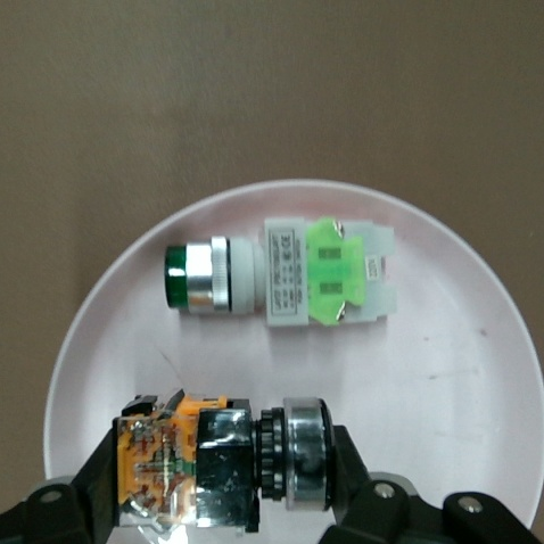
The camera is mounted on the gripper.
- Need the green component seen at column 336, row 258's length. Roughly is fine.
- roughly 4 cm
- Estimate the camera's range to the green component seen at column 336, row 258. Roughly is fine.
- roughly 15 cm
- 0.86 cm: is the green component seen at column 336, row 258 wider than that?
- yes
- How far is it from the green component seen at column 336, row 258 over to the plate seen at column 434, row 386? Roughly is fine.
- roughly 7 cm
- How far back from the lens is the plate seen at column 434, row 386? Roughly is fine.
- roughly 18 cm
